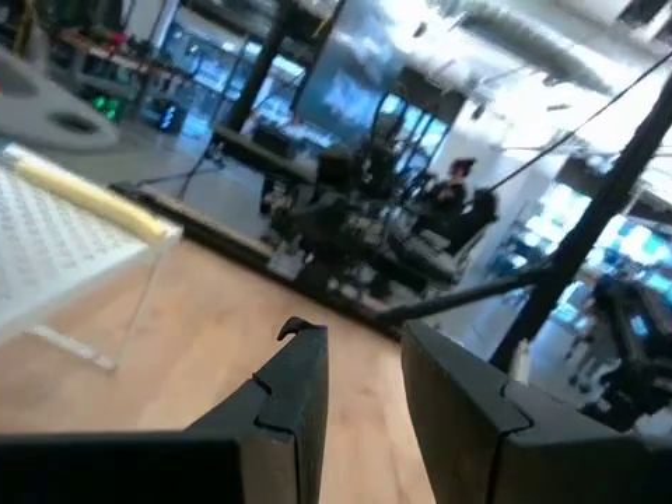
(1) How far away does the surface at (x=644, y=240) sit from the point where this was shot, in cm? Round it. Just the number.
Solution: 504
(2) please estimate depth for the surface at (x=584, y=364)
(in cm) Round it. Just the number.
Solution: 475
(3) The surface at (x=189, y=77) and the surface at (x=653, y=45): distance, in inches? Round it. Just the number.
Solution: 188
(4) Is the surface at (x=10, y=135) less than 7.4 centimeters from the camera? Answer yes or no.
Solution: No.
